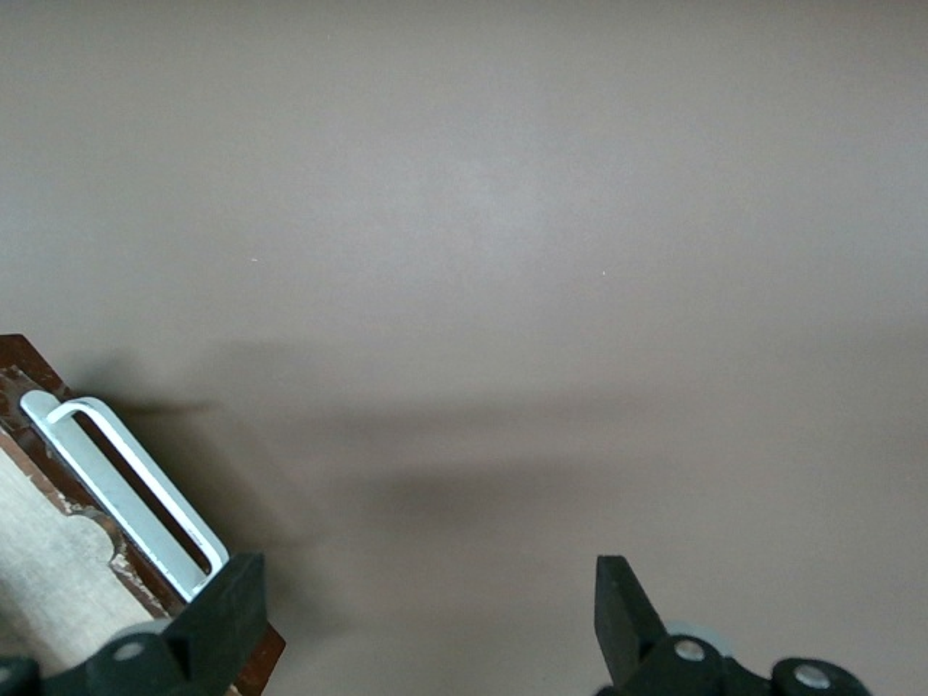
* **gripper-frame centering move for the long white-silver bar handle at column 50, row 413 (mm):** 275 to the left, 25 down
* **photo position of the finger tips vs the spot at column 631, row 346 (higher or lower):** lower
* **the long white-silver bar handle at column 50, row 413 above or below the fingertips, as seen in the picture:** above
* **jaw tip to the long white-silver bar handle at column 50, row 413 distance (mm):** 355
